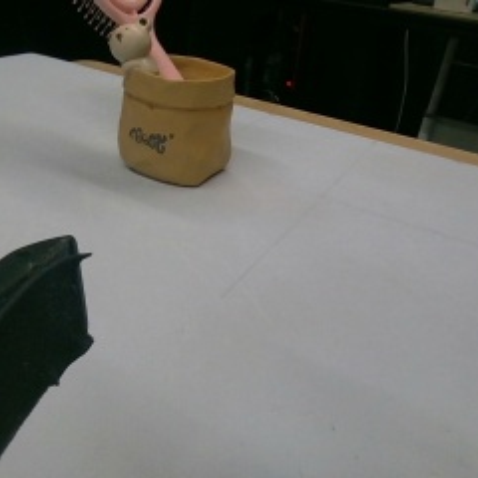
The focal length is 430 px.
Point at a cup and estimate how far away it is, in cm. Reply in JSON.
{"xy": [176, 120], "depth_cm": 28.9}
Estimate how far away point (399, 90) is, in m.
1.66
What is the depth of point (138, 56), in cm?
28.6
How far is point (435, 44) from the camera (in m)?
1.51
